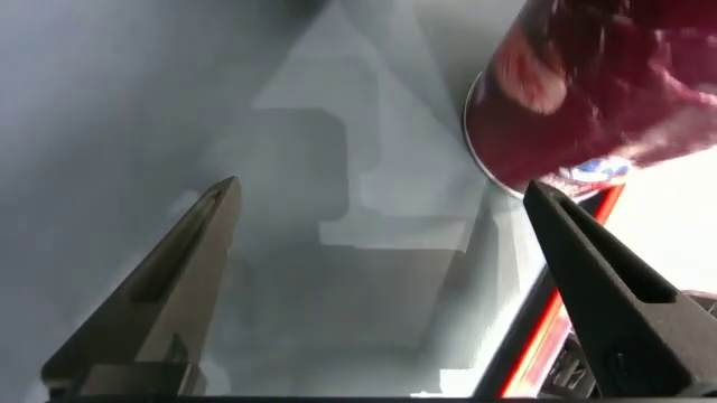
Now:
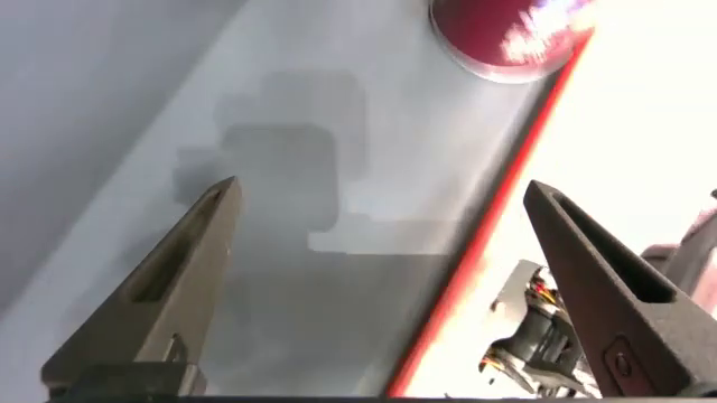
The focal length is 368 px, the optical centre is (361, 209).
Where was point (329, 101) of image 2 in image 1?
[357, 212]
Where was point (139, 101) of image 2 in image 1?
[163, 205]
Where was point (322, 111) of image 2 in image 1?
[348, 223]
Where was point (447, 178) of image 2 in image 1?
[477, 302]
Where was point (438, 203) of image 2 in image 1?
[467, 329]
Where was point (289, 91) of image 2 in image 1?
[315, 200]
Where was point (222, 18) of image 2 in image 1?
[247, 116]
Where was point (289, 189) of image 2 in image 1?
[315, 309]
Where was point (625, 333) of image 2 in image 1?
on the gripper
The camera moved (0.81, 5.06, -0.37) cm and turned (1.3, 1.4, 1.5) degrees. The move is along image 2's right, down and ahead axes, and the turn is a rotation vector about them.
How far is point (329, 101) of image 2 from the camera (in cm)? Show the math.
Same point in image 1: (357, 212)
Lens distortion: small
Corrected for the turn = (357, 212) rotated by (-1.3, -1.4, -1.5) degrees = (348, 221)
Parallax in y = 221 - 101 = 120 px
Pixels from centre = 221 - 209 = 12 px
Depth = (focal length * move down - pixels from centre * move ahead) / parallax = (368 * 5.06 - 12 * (-0.37)) / 120 = (1862.08 - (-4.44)) / 120 = 1866.52 / 120 = 15.6 cm
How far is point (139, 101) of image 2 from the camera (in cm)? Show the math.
Same point in image 1: (163, 205)
Lens distortion: small
Corrected for the turn = (163, 205) rotated by (-1.3, -1.4, -1.5) degrees = (151, 219)
Parallax in y = 219 - 101 = 118 px
Pixels from centre = 219 - 209 = 10 px
Depth = (focal length * move down - pixels from centre * move ahead) / parallax = (368 * 5.06 - 10 * (-0.37)) / 118 = (1862.08 - (-3.7)) / 118 = 1865.78 / 118 = 15.8 cm
